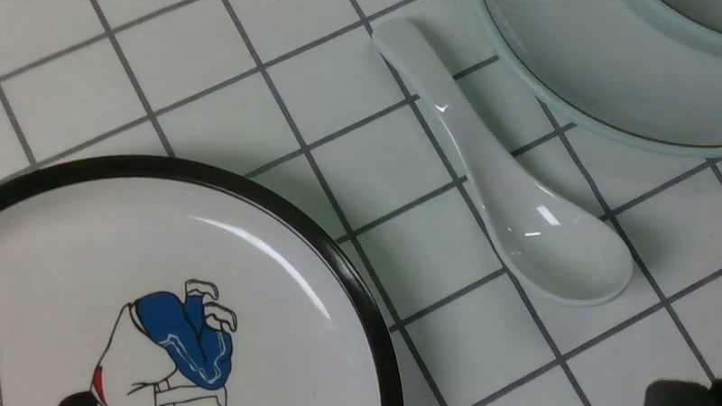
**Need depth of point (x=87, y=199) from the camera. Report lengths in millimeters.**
301 millimeters

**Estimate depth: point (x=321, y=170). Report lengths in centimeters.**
32.6 centimeters

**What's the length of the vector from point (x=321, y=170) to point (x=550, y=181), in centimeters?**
9.3 centimeters

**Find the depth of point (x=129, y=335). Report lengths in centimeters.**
29.6 centimeters

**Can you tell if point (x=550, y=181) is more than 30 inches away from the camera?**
no

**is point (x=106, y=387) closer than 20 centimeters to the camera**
no

